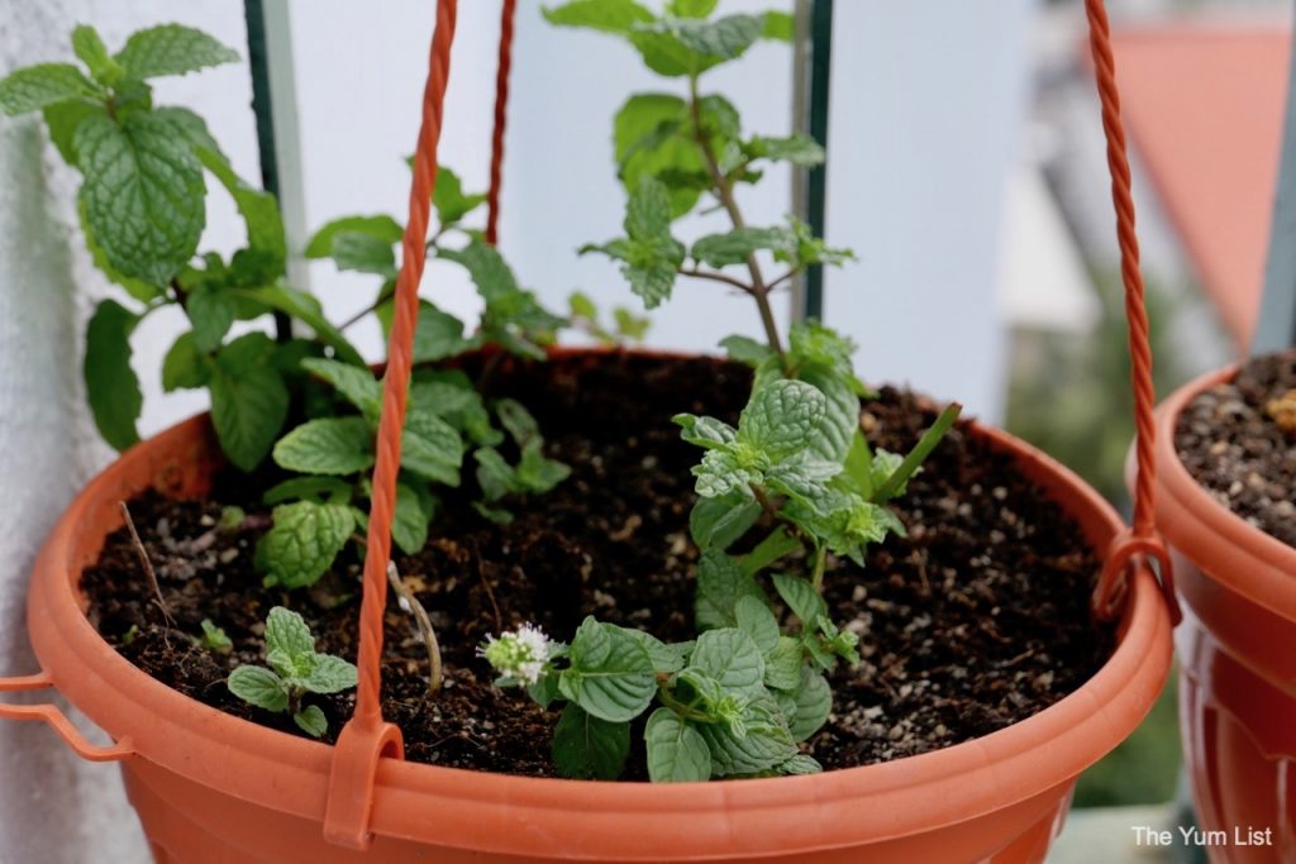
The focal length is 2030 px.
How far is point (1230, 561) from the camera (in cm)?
47.4
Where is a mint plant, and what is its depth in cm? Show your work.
Position in the image: (291, 672)
Opposite edges: (266, 616), (327, 731)
Size in pixels = sqrt((327 - 266)^2 + (731 - 616)^2) = 130 px
True size ≈ 2.7 cm
Depth = focal length * true size / size in pixels = 2030 * 2.7 / 130 = 42.2 cm
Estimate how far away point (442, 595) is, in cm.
50.1
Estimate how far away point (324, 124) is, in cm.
61.2
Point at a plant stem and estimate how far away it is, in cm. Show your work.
Position in the image: (735, 216)
Opposite edges: (689, 76), (785, 364)
Size in pixels = sqrt((785 - 689)^2 + (364 - 76)^2) = 304 px
True size ≈ 7.8 cm
Depth = focal length * true size / size in pixels = 2030 * 7.8 / 304 = 52.1 cm
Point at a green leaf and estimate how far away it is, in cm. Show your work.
Position in the image: (141, 194)
Opposite edges: (108, 117), (167, 281)
Size in pixels = sqrt((167 - 108)^2 + (281 - 117)^2) = 174 px
True size ≈ 4.1 cm
Depth = focal length * true size / size in pixels = 2030 * 4.1 / 174 = 47.8 cm
